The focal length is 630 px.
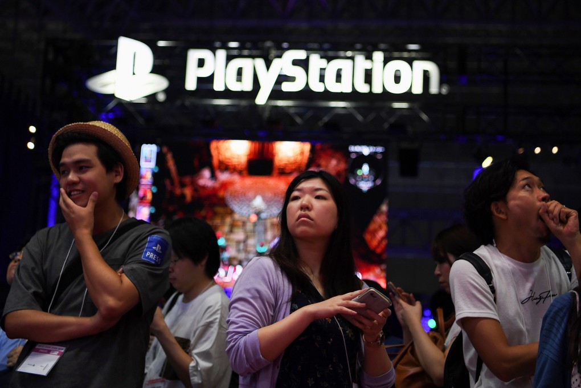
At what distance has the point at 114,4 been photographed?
992 centimetres

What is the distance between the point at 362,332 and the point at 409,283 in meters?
10.2

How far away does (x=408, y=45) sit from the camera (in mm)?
7625

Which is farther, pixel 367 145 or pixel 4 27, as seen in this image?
pixel 4 27

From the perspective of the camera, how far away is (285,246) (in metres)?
2.24

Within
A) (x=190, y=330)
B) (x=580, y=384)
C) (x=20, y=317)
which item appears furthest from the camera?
(x=190, y=330)

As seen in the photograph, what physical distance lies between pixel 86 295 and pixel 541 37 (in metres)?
10.0

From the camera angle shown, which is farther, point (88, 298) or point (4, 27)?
point (4, 27)

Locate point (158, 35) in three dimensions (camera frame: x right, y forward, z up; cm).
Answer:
(-216, 1029, 259)

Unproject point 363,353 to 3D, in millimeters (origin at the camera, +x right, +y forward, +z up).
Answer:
(250, 2154, -547)

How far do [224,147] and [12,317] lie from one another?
709cm

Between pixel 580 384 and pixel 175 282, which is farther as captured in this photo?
pixel 175 282

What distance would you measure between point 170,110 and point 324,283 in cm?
891

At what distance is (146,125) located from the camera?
8453 millimetres

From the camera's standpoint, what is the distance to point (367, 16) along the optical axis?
10.4 meters

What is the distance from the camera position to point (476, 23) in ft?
31.6

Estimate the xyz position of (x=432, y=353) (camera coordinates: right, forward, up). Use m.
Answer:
(0.60, 2.64, -0.67)

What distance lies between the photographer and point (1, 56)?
35.5ft

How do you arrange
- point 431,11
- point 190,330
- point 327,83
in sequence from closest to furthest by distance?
point 190,330 → point 327,83 → point 431,11

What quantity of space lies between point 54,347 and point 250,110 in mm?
8572

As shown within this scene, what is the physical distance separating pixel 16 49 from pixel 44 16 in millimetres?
907

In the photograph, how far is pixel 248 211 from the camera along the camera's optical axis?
8.87 m

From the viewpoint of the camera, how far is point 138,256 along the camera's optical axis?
2219 mm
